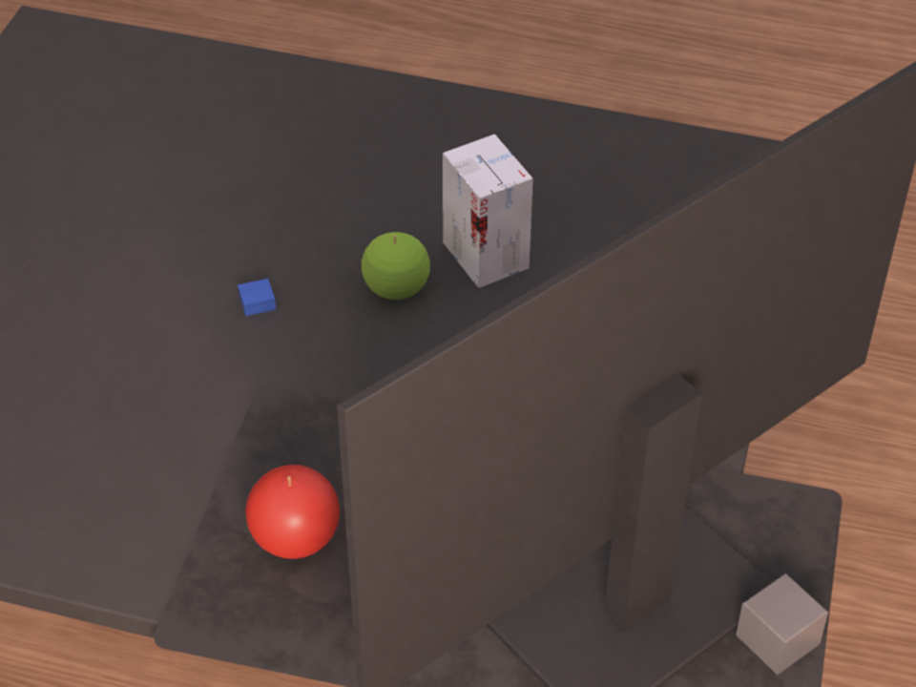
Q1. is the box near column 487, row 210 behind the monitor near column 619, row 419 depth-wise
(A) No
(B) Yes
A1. B

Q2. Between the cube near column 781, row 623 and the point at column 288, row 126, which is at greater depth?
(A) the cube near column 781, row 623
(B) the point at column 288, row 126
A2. B

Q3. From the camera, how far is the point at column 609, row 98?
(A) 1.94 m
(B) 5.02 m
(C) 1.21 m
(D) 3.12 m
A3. D

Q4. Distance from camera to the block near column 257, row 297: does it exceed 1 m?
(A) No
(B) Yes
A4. B

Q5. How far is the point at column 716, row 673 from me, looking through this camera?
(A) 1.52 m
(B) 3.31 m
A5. A

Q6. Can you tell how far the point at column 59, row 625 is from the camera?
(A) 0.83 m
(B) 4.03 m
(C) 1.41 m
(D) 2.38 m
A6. D

